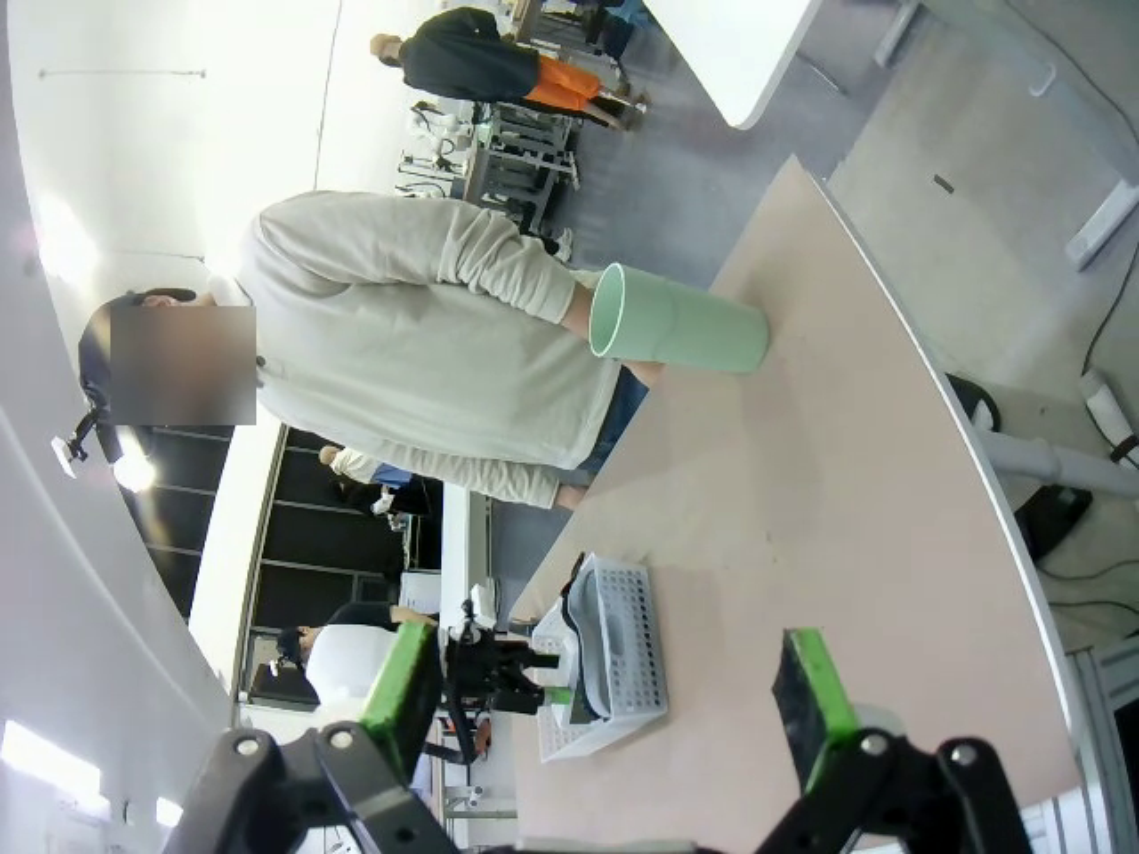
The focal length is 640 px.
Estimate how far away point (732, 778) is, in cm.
54.0
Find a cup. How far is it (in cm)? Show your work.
Location: (686, 330)
Edge pixels: (590, 306), (768, 344)
Size in pixels = sqrt((768 - 590)^2 + (344 - 306)^2) = 182 px
Actual size ≈ 17.3 cm
Distance from the camera = focal length * actual size / size in pixels = 640 * 17.3 / 182 = 60.8 cm
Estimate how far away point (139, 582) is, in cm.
287.2
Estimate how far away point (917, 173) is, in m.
1.46
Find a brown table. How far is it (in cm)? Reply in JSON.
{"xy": [837, 500], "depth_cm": 47.6}
